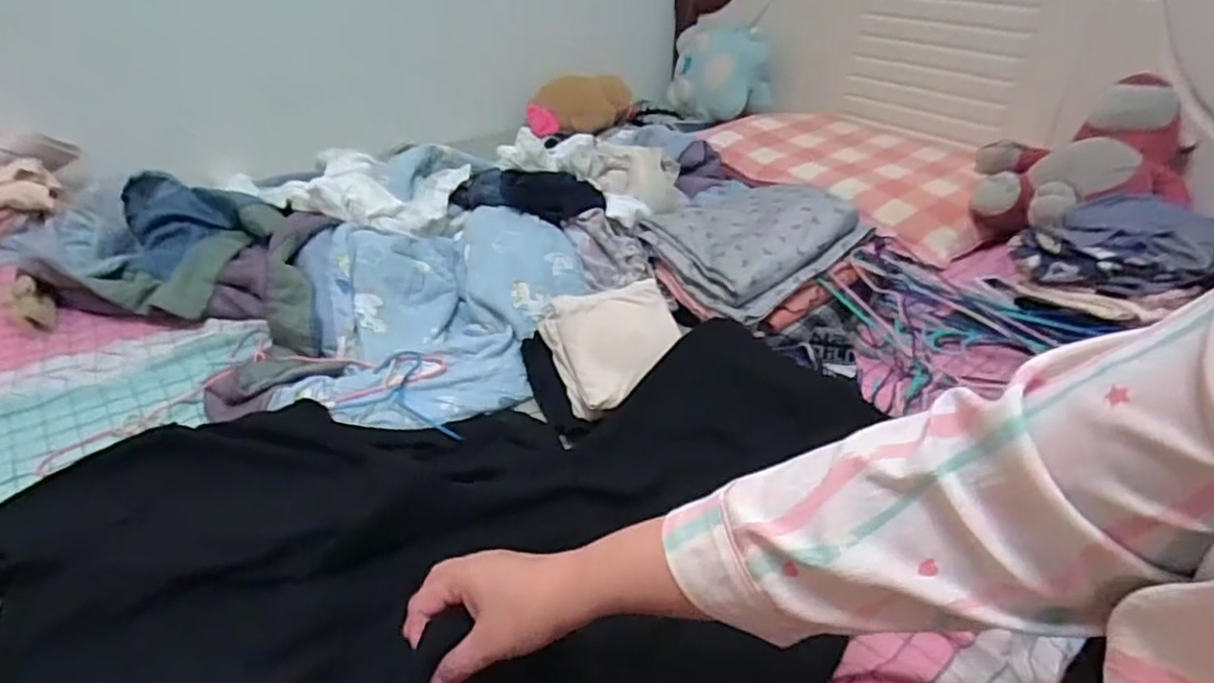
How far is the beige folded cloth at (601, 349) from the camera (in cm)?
83.5
